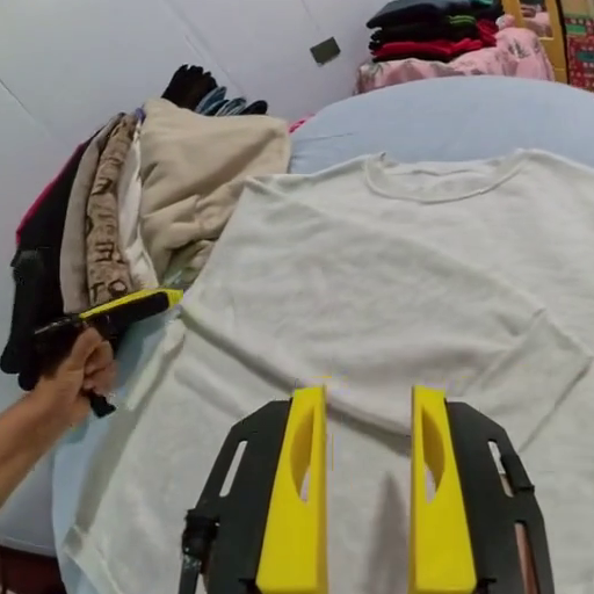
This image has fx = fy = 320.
* **measured depth of pixel (533, 397):** 7.7 inches
* **deeper object, pixel (557, 385) vs pixel (487, 204):** Pixel (487, 204)
* **range to pixel (180, 466):** 14.5 inches
* **camera-to-pixel (227, 219) distance:** 27.0 inches
* **pixel (565, 149) distance to camera:** 15.0 inches
* **point-to-point distance pixel (565, 149)–pixel (180, 466):** 28.4 inches
* **distance from pixel (487, 204) to pixel (557, 385):** 10.1 inches
